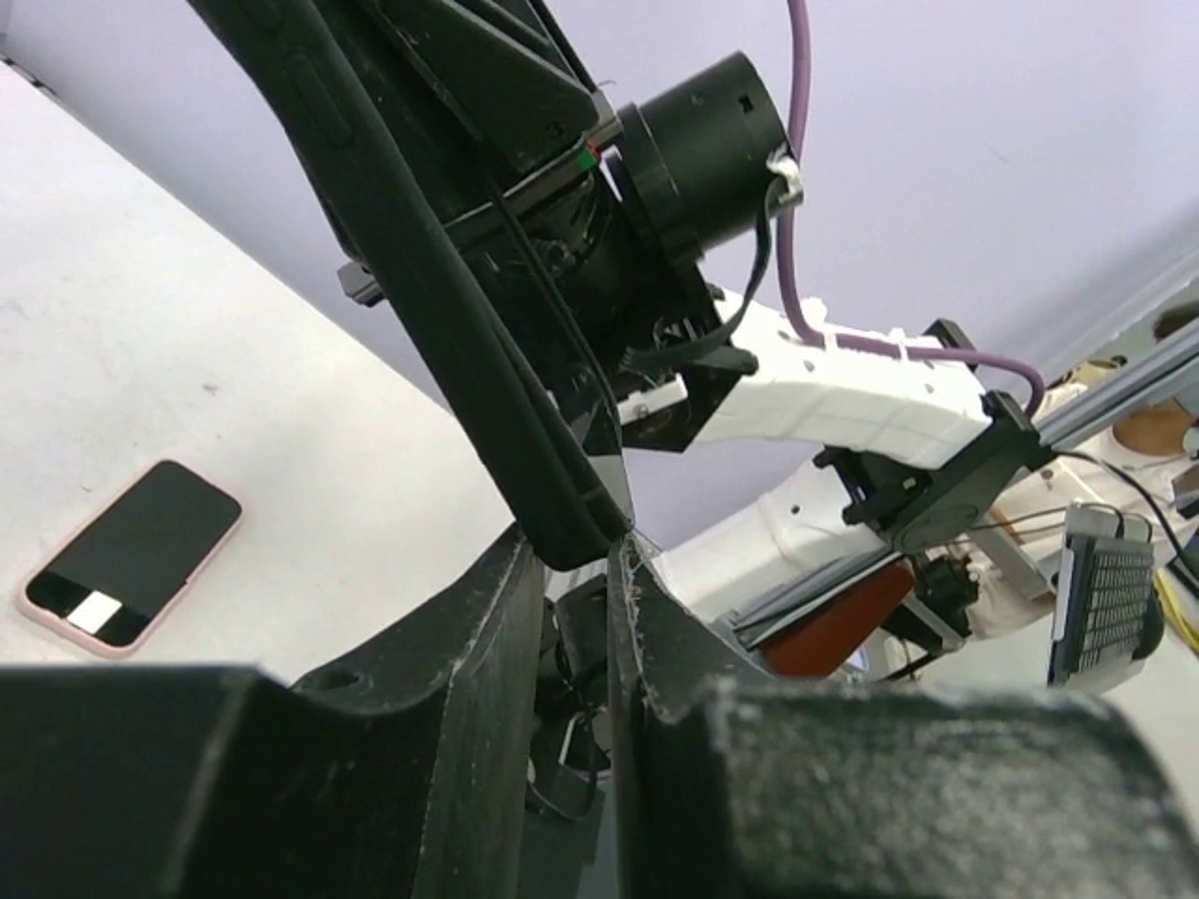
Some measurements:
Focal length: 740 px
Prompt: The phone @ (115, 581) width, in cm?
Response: I'd put it at 7.5 centimeters.

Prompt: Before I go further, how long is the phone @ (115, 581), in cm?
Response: Maybe 14.4 centimeters.

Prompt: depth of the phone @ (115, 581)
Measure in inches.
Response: It's roughly 18.4 inches from the lens.

